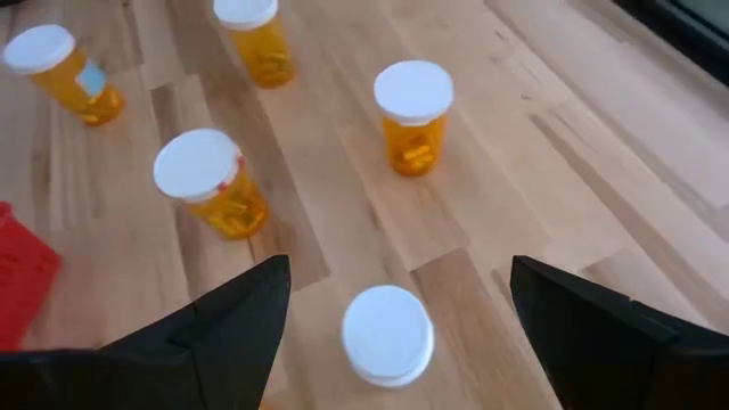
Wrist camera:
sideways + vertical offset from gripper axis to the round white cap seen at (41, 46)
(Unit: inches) Left: 9.8 inches, up: 2.8 inches
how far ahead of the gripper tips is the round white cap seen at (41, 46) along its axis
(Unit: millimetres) 190 millimetres
